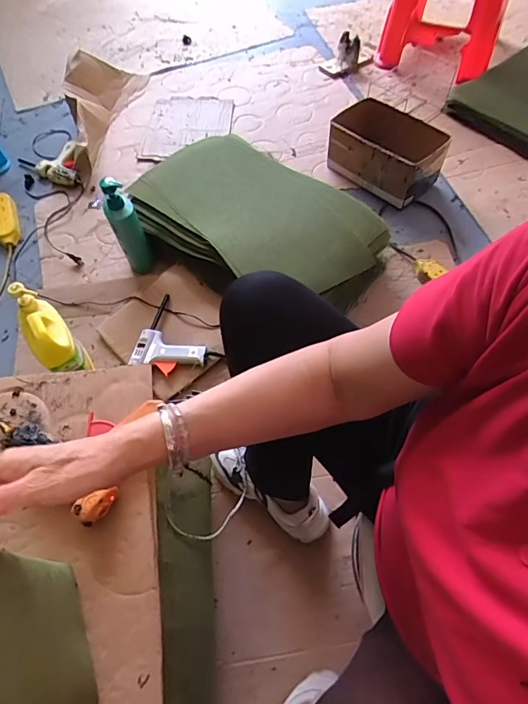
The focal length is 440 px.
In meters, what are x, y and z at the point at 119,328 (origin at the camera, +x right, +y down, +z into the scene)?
(-0.336, -0.054, 1.017)

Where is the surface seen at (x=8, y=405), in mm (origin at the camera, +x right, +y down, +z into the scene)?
(-344, 73, 588)

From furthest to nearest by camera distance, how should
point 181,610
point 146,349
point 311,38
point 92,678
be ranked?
point 311,38 → point 146,349 → point 181,610 → point 92,678

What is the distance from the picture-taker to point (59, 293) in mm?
1053

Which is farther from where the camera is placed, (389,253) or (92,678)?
(389,253)

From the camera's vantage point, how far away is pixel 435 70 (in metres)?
1.521

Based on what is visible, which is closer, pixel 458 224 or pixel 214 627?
pixel 214 627

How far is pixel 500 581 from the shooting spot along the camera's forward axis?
0.887 ft

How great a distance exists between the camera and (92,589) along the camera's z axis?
482 millimetres

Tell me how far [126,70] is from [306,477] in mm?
1544

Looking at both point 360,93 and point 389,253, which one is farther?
point 360,93

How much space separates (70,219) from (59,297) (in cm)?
29.2

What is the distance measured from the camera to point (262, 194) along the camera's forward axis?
986 mm

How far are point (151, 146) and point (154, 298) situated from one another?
0.613 m

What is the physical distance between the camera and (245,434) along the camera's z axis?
393 millimetres

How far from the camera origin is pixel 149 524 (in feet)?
1.677

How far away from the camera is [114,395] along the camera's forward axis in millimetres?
590

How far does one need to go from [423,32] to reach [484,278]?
5.333ft

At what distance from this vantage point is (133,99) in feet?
4.810

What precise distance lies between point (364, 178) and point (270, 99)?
0.496m

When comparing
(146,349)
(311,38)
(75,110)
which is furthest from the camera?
(311,38)

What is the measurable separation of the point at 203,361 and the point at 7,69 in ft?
5.051

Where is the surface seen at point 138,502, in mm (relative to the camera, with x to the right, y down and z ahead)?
(-149, 178, 518)
